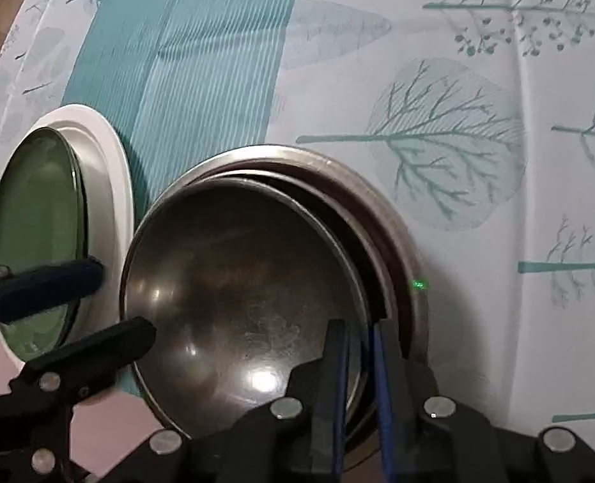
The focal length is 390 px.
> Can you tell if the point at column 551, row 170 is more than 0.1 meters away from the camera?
Yes.
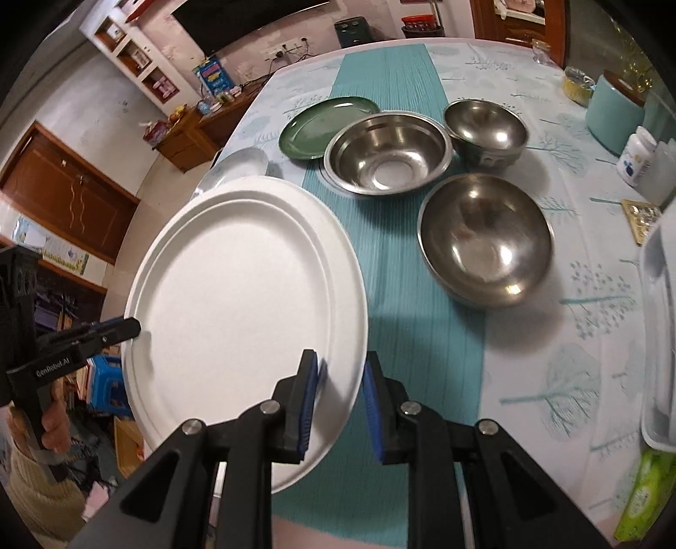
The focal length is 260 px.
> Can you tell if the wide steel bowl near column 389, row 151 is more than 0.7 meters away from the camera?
No.
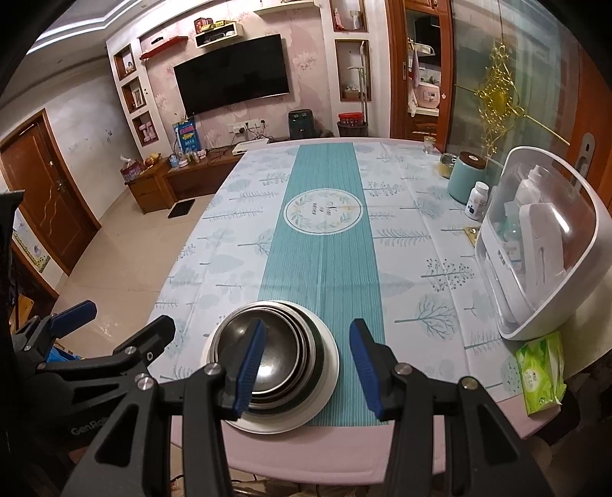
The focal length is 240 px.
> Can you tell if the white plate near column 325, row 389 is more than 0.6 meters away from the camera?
No.
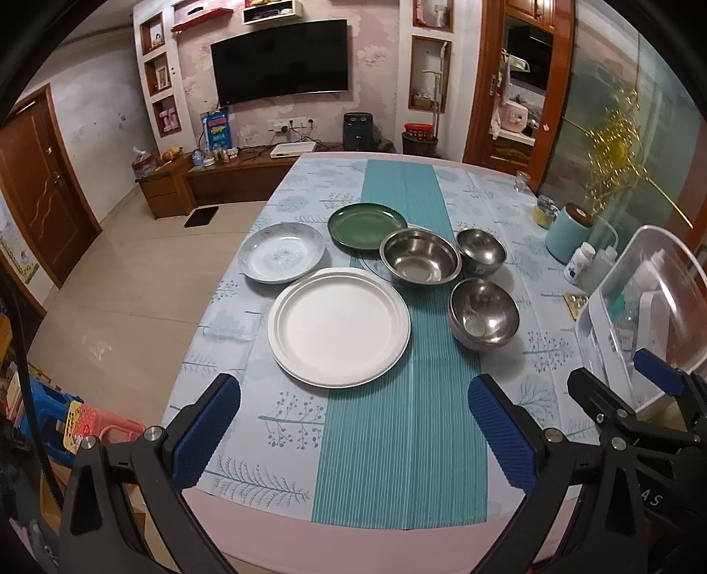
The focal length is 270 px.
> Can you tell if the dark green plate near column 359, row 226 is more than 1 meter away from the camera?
No.
